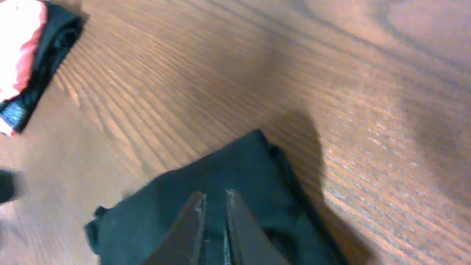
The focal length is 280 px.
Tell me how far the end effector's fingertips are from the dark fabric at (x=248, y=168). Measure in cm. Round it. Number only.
11

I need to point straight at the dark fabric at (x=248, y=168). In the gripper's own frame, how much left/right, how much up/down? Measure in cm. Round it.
right by 2 and down by 5

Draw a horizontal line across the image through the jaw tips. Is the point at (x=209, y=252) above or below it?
below

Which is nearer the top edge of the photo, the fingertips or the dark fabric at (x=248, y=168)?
the dark fabric at (x=248, y=168)

